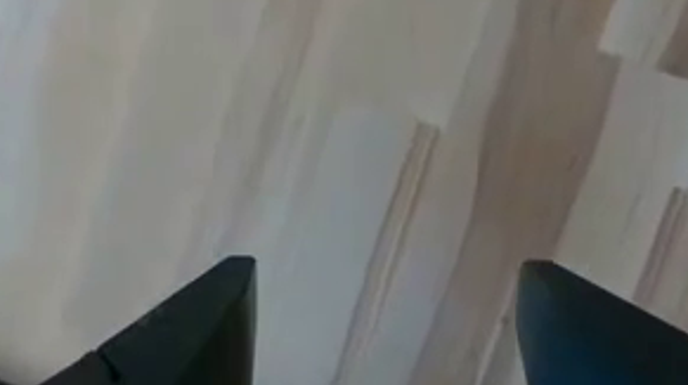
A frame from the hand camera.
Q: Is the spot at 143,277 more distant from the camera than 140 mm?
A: yes
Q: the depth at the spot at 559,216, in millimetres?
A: 303
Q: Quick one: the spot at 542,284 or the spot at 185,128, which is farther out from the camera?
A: spot at 185,128
